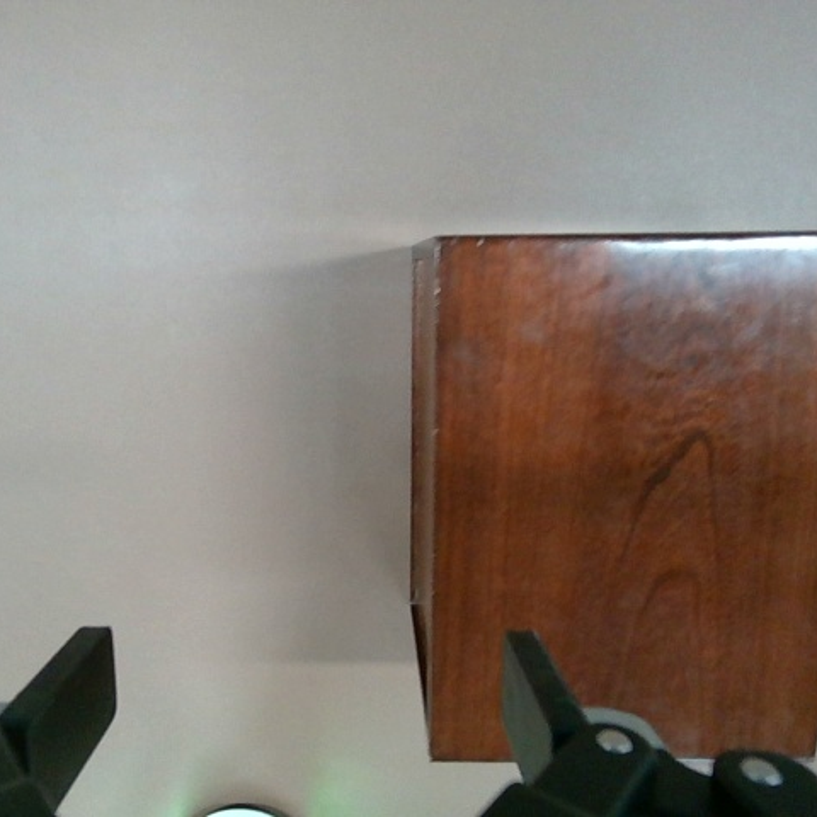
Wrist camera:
For the block at [640, 407], what's the left/right correction for the gripper? Answer: right 184 mm
The block at [640, 407] - up or down from the gripper axis in the wrist image? Answer: up
How much further along its pointing direction must the tool tip go to reach the level of the block at [640, 407]? Answer: roughly 233 mm
